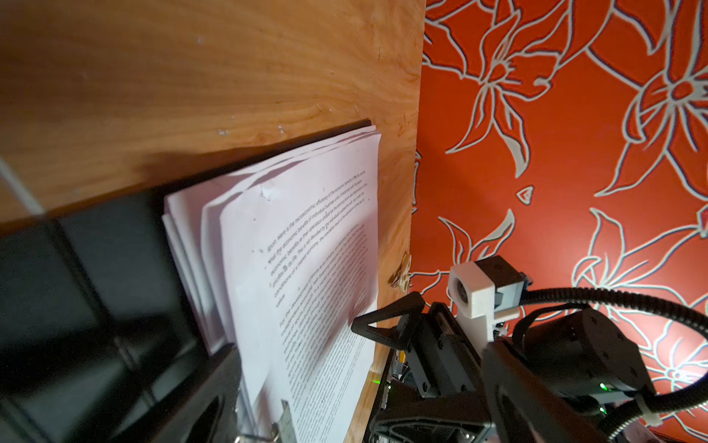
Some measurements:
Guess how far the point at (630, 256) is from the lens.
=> around 54.3 centimetres
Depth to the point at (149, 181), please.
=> around 7.6 centimetres
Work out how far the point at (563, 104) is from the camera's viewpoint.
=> around 50.4 centimetres
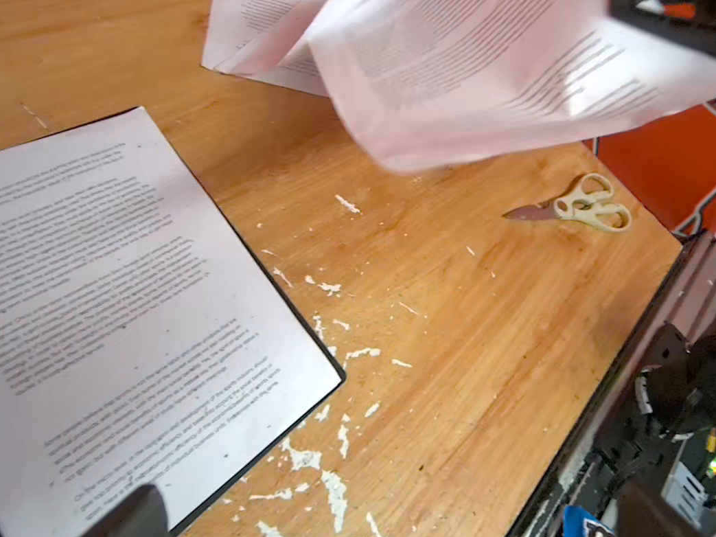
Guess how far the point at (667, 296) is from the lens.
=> around 54.8 centimetres
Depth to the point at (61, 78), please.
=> around 43.1 centimetres
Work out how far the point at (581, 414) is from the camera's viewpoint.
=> around 44.0 centimetres
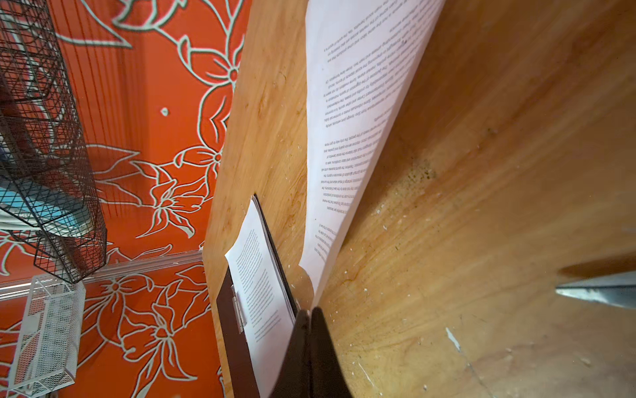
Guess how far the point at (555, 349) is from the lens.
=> around 11.0 centimetres
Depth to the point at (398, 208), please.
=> around 17.8 centimetres
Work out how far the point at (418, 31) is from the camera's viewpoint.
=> around 15.9 centimetres
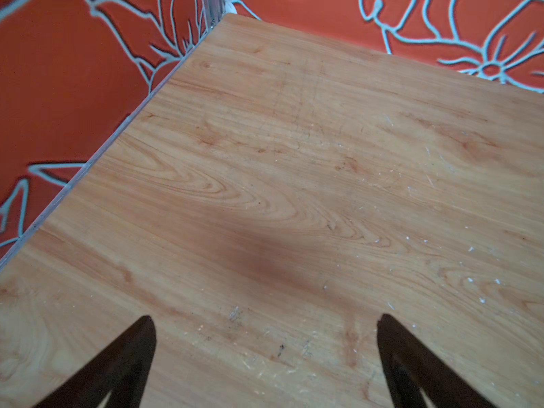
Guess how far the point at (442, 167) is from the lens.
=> around 29.0 centimetres
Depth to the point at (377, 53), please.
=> around 39.3 centimetres
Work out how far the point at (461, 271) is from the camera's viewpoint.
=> around 23.3 centimetres
